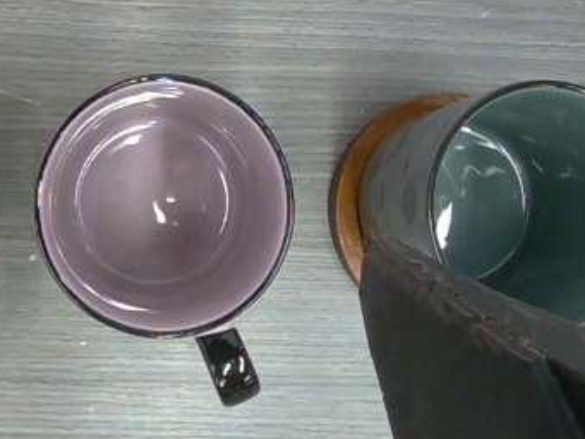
Camera-to-surface at x=376, y=187 range?
33 cm
I'm checking: the surface at x=383, y=374 further than 30 cm from the camera? (yes/no)
no
What depth does the camera see the surface at x=174, y=21 at?
34 cm
The surface at x=105, y=282 from the surface at x=316, y=285, distance?
10 cm
Estimate the distance that separates the surface at x=174, y=21 and the surface at x=548, y=264.
20 cm
